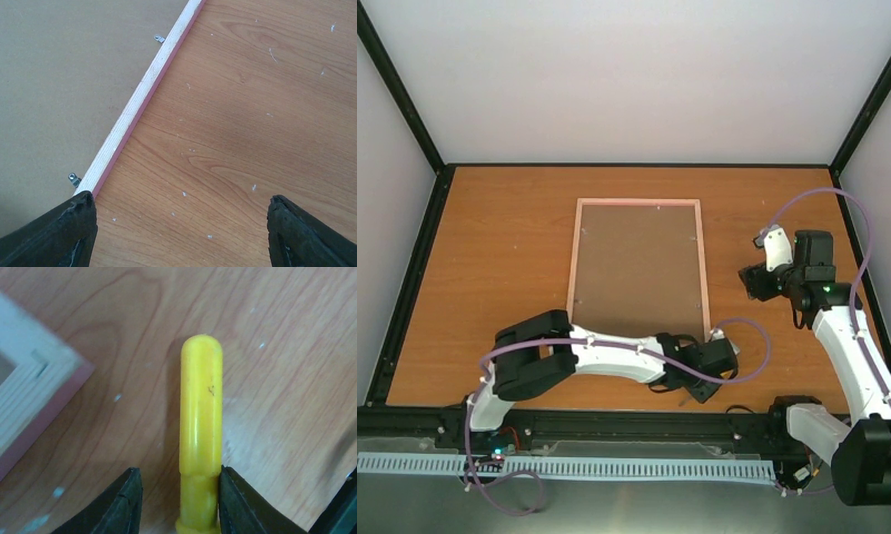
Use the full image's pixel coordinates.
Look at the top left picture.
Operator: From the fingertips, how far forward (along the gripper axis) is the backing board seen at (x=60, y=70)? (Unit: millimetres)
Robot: 209
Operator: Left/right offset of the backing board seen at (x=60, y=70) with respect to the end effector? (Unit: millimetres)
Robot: 150 to the left
